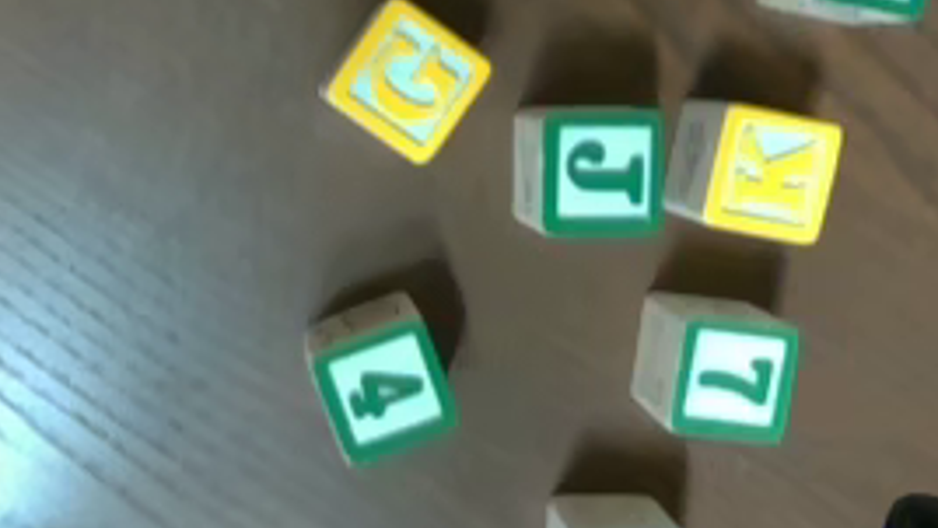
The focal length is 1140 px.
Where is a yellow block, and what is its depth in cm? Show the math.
Location: (771, 162)
Endpoints: (759, 236), (786, 113)
Size in pixels = sqrt((786 - 759)^2 + (236 - 113)^2) = 126 px
Physical size: about 3.1 cm
Depth = focal length * physical size / size in pixels = 1140 * 3.1 / 126 = 28.0 cm
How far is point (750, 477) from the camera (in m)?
0.31
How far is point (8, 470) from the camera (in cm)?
30.5
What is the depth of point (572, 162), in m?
0.27
